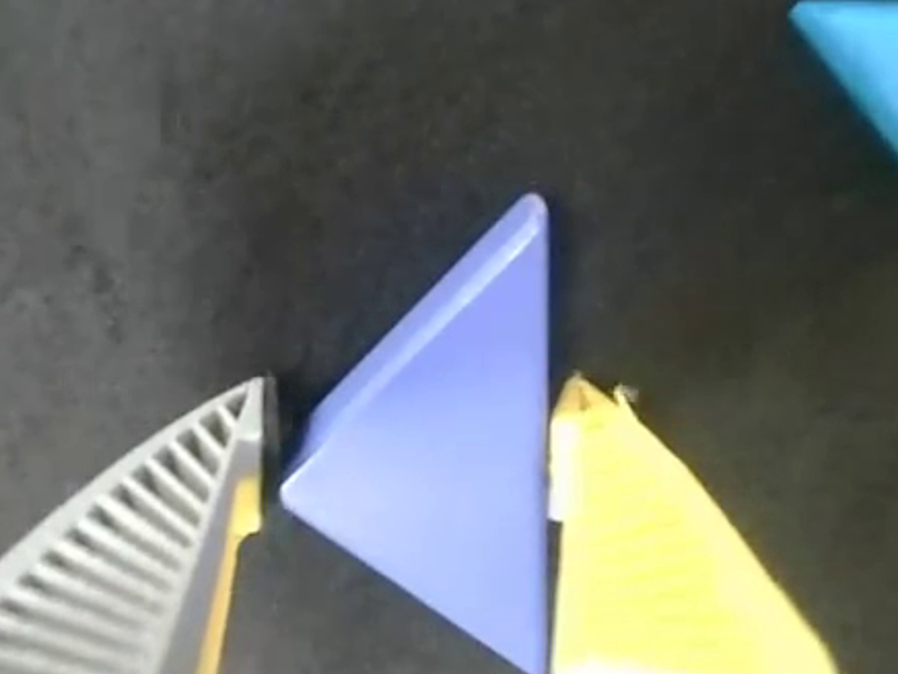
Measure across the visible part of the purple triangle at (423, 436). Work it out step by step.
Physical size: about 2.7 cm
Edge pixels: (303, 436), (544, 436)
Size in the image = 544 - 303 = 241 px
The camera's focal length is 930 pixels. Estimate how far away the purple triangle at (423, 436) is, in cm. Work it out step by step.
Depth = focal length * physical size / size in the image = 930 * 2.7 / 241 = 10.4 cm
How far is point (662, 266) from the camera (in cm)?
10.2
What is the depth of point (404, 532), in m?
0.108
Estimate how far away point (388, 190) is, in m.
0.098
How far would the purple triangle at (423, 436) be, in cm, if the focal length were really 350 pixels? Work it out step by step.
Depth = focal length * physical size / size in the image = 350 * 2.7 / 241 = 3.9 cm
